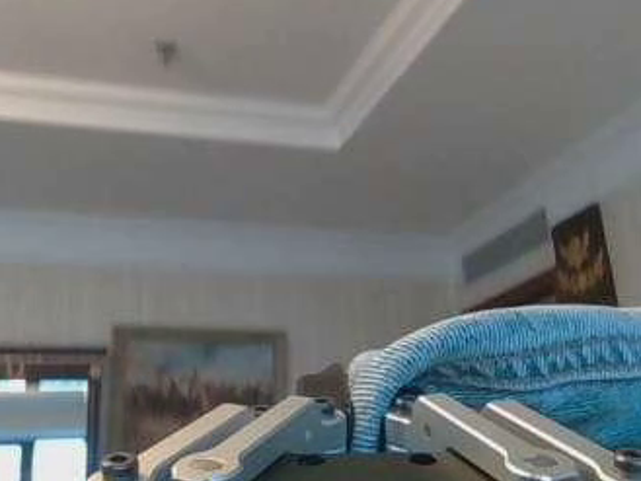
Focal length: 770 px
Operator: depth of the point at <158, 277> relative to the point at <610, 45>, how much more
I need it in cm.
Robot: The depth offset of the point at <158, 277> relative to the point at <610, 45> is 116cm.
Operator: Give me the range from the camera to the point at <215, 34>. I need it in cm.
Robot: Looking through the camera, the point at <215, 34> is about 236cm away.
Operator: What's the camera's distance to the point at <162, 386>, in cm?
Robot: The depth of the point at <162, 386> is 343cm.
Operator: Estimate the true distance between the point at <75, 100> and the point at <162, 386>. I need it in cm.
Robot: The distance from the point at <75, 100> to the point at <162, 386> is 142cm.
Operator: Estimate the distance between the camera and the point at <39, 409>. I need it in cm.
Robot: The depth of the point at <39, 409> is 321cm.
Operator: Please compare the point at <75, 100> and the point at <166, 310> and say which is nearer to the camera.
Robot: Between the point at <75, 100> and the point at <166, 310>, the one more in the foreground is the point at <75, 100>.
